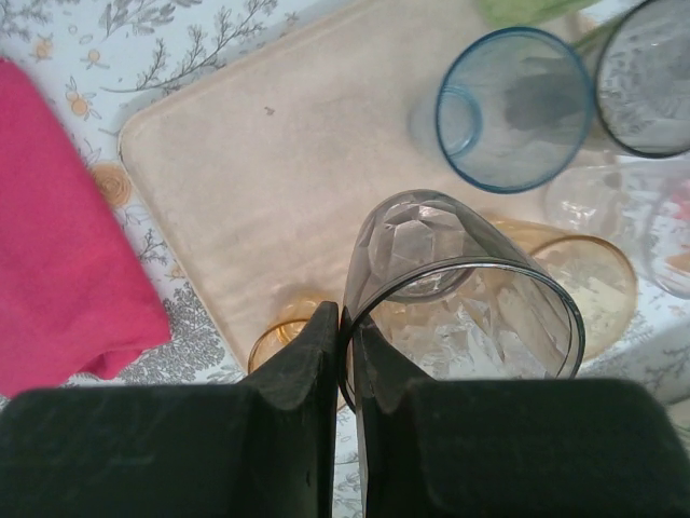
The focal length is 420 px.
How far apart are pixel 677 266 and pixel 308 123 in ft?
1.215

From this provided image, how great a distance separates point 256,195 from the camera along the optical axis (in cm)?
36.4

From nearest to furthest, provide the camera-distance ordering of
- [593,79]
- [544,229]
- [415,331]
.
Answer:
[415,331] < [593,79] < [544,229]

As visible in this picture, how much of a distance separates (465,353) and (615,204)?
0.298 metres

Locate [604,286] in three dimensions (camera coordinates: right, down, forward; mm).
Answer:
(163, 17, 259)

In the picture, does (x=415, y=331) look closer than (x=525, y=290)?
No

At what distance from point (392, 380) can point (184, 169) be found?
0.325 metres

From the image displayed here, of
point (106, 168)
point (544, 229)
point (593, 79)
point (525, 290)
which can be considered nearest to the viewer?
point (525, 290)

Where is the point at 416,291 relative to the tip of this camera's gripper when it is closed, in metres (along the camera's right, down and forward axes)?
(0.033, -0.004, 0.040)

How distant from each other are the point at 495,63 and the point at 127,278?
0.317 m

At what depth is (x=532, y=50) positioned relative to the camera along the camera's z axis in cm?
21.3

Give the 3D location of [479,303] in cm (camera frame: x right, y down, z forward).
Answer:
(5.8, 1.8, 17.6)

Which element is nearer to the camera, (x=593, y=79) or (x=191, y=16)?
(x=593, y=79)

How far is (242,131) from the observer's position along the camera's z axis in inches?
13.76

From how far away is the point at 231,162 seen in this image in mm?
356

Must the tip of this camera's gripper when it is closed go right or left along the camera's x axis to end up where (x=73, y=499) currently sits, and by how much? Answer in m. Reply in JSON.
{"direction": "left", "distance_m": 0.020}

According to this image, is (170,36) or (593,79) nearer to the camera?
(593,79)

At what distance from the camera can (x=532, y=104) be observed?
22.8 cm

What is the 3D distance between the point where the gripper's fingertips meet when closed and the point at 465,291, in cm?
6.2

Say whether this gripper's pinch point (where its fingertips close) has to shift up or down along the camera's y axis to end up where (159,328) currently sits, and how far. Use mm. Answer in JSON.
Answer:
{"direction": "down", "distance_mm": 42}

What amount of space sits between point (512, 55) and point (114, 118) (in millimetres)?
305

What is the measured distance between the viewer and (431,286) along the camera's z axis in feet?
0.620

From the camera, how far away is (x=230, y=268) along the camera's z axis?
14.97 inches

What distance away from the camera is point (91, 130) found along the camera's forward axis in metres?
0.348

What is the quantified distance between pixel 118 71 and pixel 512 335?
1.151ft

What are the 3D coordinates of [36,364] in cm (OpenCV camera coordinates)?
(-25.3, 8.7, 34.7)

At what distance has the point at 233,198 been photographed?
0.364m
